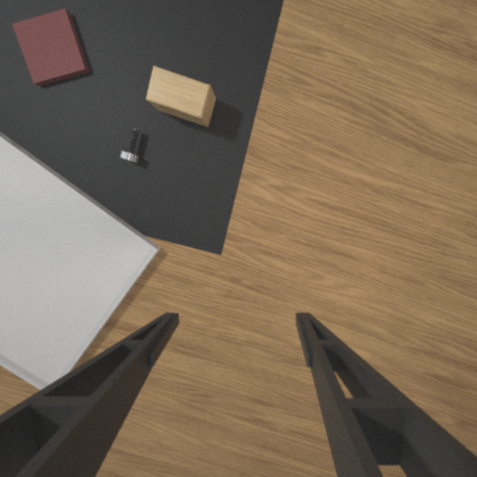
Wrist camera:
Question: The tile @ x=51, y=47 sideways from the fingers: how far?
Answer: 22.2 centimetres left

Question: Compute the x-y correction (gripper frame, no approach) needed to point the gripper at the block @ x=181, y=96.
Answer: 7.1 centimetres left / 14.7 centimetres up

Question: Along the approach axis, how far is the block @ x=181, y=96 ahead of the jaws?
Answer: 18.8 centimetres

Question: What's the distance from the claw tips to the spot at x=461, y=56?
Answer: 39.4 centimetres

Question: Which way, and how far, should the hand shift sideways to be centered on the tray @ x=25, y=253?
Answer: 29.2 centimetres left

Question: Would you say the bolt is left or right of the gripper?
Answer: left

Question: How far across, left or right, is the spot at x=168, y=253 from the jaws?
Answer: 10.9 centimetres left

